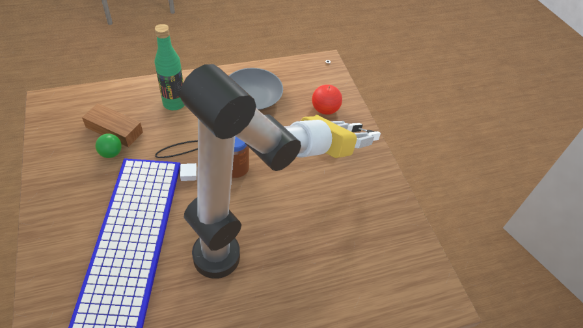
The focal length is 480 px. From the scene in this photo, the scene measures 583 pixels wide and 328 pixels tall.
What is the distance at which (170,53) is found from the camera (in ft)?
3.66

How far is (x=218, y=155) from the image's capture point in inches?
27.93

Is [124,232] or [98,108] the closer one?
[124,232]

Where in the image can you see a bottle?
[168, 69]

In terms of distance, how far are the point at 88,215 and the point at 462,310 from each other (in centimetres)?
80.1

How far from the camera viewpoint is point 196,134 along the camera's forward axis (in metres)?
1.19

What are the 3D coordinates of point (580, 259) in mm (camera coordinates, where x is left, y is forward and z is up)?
(-1140, 1896, -378)

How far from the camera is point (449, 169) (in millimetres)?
2374

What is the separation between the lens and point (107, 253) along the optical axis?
96.1cm

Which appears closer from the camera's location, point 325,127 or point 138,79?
point 325,127

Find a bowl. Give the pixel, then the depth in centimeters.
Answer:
(259,86), 131.1 centimeters

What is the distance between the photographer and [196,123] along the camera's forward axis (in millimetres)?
1215

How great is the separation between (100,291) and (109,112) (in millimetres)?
454

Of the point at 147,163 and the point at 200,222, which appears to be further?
the point at 147,163

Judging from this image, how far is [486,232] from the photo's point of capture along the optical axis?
2162 mm

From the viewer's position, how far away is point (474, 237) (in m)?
2.14

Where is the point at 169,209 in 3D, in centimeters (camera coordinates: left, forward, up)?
(26.5, 104.3, -9.8)

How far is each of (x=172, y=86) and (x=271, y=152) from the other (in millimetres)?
450

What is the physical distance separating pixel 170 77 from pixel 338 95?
0.41 m

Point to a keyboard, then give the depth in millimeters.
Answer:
(127, 247), 972 millimeters

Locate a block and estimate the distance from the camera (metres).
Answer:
(188, 172), 1.098 metres
